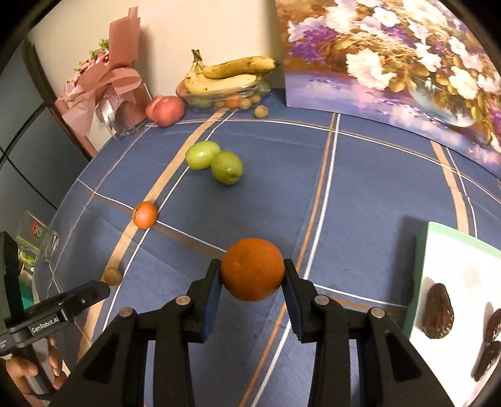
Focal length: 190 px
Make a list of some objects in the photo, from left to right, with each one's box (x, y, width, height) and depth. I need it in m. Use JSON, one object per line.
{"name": "red apple", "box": [146, 95, 18, 26], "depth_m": 0.387}
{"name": "red apple", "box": [152, 96, 33, 31], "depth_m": 0.352}
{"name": "clear fruit bowl", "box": [176, 74, 95, 37], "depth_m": 0.329}
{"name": "yellow banana", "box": [184, 51, 74, 43], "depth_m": 0.332}
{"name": "green plum", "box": [185, 141, 35, 29], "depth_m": 0.248}
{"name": "green plum", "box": [193, 98, 19, 11], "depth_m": 0.366}
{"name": "yellow banana", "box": [202, 56, 75, 23], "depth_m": 0.283}
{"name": "green plum", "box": [210, 151, 33, 34], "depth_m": 0.222}
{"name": "brown longan", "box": [254, 105, 15, 14], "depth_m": 0.306}
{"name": "green plum", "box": [259, 81, 12, 13], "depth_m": 0.325}

